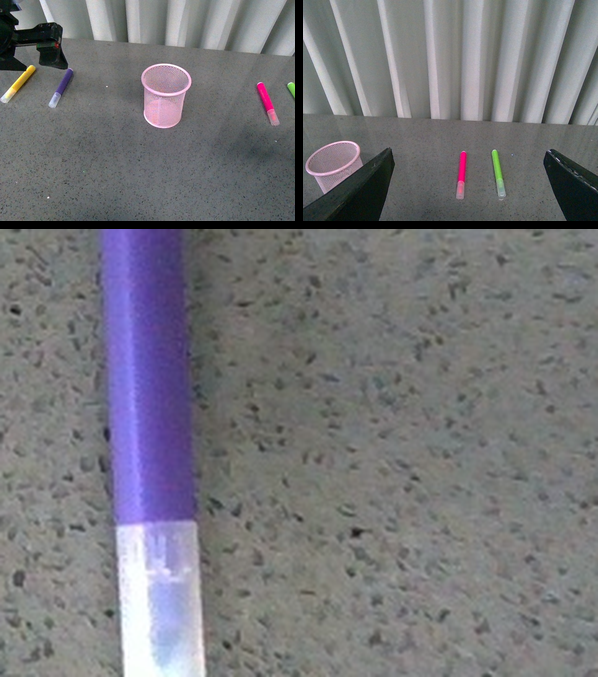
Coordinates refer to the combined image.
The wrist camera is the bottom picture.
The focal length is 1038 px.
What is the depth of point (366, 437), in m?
0.21
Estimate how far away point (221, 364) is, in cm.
20.4
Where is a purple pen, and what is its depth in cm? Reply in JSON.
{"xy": [148, 336], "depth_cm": 19.2}
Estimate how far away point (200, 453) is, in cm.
20.2
